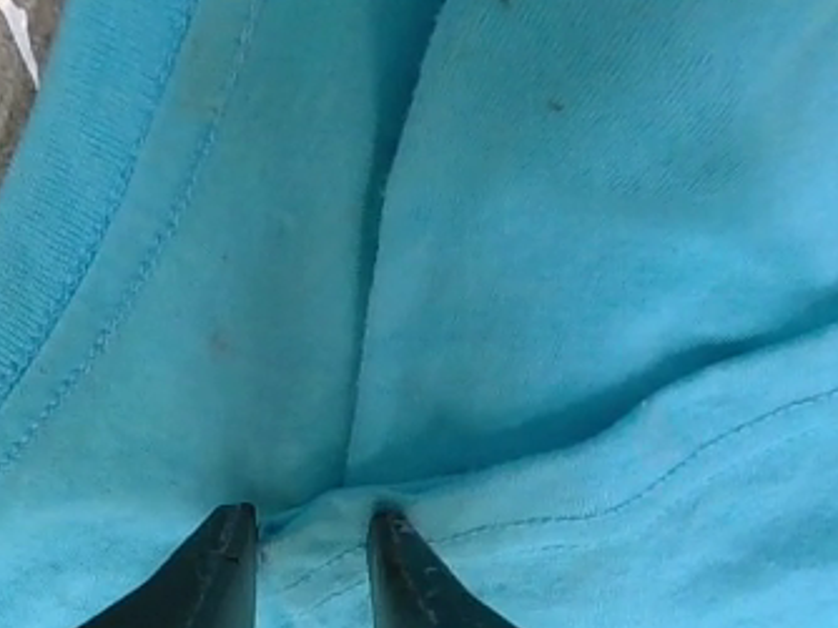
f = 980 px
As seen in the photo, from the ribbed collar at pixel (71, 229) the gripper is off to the right.
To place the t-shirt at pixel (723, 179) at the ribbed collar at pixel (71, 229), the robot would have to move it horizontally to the left in the image.
